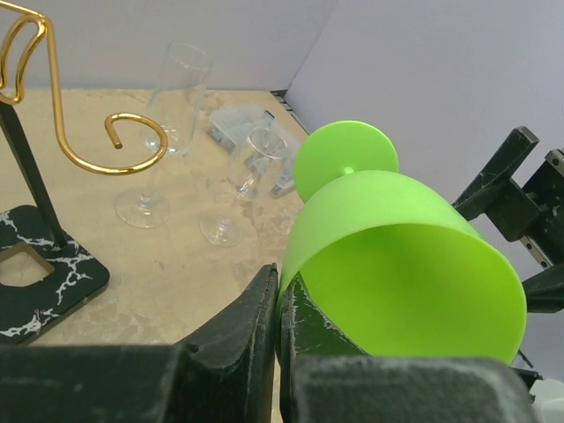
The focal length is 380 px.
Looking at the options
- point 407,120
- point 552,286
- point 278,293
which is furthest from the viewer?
point 407,120

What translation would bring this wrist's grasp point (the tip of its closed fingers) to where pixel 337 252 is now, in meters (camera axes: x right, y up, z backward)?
(0.026, 0.006, -0.028)

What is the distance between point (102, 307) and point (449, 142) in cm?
65.9

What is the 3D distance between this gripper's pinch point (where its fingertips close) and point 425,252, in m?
0.065

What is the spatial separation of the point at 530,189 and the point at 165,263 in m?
0.427

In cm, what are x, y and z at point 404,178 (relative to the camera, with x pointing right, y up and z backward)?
(5.0, 1.3, -15.2)

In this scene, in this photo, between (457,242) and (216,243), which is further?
(216,243)

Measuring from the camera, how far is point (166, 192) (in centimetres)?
59.1

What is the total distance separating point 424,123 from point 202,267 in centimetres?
53.1

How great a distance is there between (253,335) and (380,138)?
0.201m

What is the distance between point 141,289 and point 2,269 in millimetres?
142

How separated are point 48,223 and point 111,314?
12.0cm

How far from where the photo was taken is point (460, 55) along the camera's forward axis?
0.689 m

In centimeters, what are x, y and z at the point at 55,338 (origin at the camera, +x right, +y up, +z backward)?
(-23.2, -13.0, -39.5)

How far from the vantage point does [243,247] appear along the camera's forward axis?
58.5 cm

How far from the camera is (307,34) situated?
88.0 cm

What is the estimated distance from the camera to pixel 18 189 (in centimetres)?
48.8

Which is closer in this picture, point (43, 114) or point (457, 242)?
point (457, 242)

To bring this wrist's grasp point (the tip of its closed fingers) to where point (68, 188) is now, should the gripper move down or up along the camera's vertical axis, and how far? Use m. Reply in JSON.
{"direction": "up", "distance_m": 0.057}

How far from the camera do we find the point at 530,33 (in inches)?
23.80

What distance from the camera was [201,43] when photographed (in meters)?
0.738

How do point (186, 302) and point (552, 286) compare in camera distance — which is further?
point (186, 302)

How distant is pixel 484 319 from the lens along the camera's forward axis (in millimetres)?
132

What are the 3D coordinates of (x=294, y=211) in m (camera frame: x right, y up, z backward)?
(0.024, -0.001, -0.693)

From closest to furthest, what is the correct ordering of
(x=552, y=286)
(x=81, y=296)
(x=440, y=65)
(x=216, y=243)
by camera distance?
(x=552, y=286) < (x=81, y=296) < (x=216, y=243) < (x=440, y=65)

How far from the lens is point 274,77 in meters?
0.933

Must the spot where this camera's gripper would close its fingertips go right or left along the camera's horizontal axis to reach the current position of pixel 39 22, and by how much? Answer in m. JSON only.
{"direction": "left", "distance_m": 0.153}
